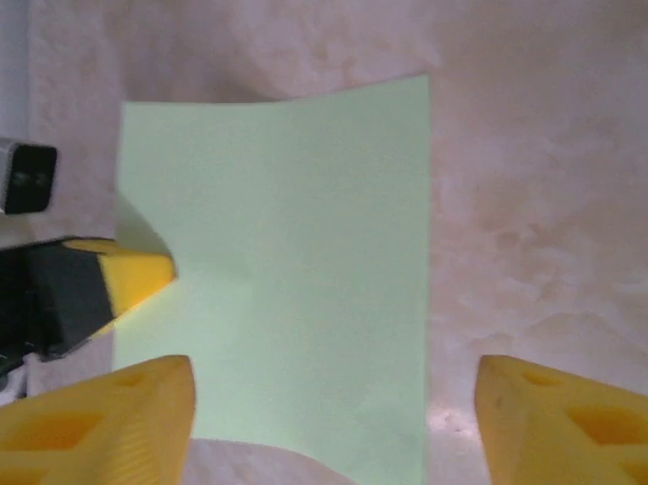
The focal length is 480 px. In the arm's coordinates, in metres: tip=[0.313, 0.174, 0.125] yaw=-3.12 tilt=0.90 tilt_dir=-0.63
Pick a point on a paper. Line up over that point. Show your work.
Paper: at (288, 209)
Going straight down, the gripper lands at: (552, 306)
Gap right in the picture ≈ -0.143 m
Gap up in the picture ≈ 0.038 m
Picture right, in the arm's axes = (cos(yaw), sin(yaw)) = (cos(-3.12), sin(-3.12)) = (-1.000, -0.022)
Picture up, in the arm's axes = (-sin(yaw), cos(yaw)) = (0.022, -1.000)
Move = gap right × picture right + gap up × picture up = -0.143 × (-1.000, -0.022) + 0.038 × (0.022, -1.000) = (0.144, -0.035) m
New position = tip + move = (0.313, 0.174) + (0.144, -0.035) = (0.457, 0.139) m
Distance to move = √(0.144² + (-0.035)²) = 0.148 m
Lined up before moving (within 0.02 m)? 0.148 ≥ 0.02, so no
